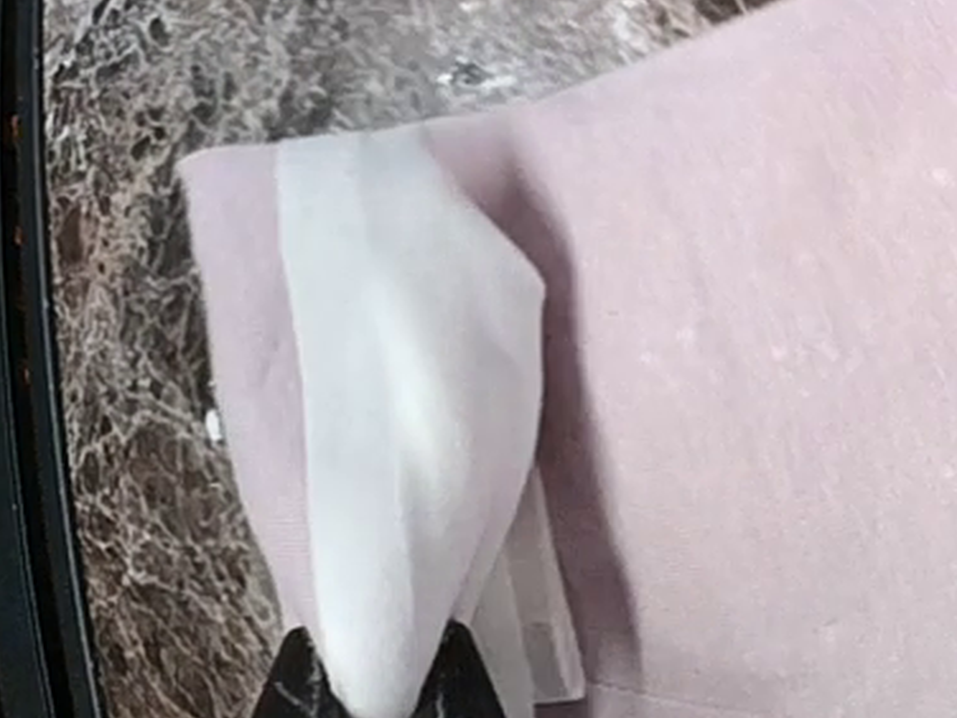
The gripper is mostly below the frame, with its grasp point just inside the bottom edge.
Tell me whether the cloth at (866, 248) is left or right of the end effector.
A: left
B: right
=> B: right
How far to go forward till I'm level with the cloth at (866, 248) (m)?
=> 0.008 metres
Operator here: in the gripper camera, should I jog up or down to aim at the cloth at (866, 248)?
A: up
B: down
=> A: up
